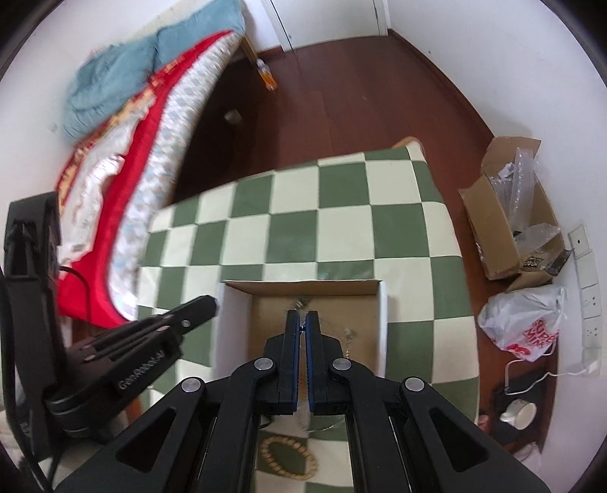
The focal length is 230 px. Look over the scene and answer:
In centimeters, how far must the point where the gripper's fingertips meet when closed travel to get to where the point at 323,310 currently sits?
16.7

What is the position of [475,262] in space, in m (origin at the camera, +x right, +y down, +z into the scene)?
(0.589, 0.017, 0.633)

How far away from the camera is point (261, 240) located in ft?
1.15

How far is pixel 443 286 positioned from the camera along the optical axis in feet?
0.84

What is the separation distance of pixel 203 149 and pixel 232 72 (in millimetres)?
1072

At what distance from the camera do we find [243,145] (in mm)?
1103

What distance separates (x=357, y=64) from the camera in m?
1.13

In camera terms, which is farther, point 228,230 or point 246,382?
point 228,230

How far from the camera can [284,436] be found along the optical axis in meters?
0.25

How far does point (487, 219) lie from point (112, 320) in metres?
1.05

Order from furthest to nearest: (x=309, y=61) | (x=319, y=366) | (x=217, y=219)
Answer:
(x=309, y=61) → (x=217, y=219) → (x=319, y=366)

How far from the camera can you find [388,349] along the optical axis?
254mm

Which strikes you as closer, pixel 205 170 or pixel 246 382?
pixel 246 382

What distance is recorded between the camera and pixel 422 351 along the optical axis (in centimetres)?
24.0

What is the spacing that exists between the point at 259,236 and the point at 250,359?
18.2 cm

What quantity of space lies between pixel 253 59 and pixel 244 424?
2299 millimetres

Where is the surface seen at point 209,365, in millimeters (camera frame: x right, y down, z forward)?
(-140, 164, 311)

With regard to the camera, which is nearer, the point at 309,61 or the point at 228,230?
the point at 228,230

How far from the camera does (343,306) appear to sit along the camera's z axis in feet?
0.94

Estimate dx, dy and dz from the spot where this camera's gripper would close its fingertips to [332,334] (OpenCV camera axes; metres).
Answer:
(0.038, 0.059, 0.149)

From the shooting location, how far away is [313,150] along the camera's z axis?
3.151 ft

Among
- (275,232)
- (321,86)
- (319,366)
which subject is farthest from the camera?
(321,86)

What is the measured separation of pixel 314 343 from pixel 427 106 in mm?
1296

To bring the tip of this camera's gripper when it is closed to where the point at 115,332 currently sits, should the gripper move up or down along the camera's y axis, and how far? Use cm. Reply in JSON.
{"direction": "down", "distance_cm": 2.0}

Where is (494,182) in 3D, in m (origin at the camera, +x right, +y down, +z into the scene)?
(0.648, -0.252, 0.553)

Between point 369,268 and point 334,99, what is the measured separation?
115.6 cm

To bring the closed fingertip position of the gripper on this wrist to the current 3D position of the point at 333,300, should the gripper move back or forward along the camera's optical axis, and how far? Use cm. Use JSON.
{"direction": "forward", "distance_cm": 16.2}
